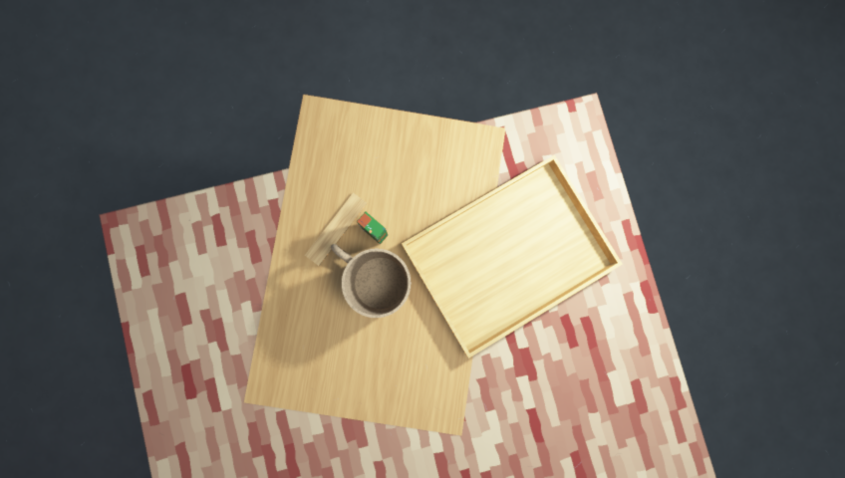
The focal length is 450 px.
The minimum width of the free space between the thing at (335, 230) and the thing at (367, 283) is 0.028 metres.
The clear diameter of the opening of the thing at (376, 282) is 0.087 metres.
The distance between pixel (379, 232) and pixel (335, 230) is 0.117 metres.
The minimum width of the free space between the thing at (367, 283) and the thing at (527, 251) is 0.014 metres.
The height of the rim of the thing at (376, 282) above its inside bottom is 0.100 metres.
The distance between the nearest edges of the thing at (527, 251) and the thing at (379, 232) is 0.027 metres.
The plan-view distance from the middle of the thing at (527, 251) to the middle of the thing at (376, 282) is 0.211 metres.
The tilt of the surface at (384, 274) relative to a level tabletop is 0°.
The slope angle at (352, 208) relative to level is 0°.
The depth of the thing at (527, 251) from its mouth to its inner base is 0.027 metres.
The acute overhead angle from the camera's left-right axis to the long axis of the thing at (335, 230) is 53°.
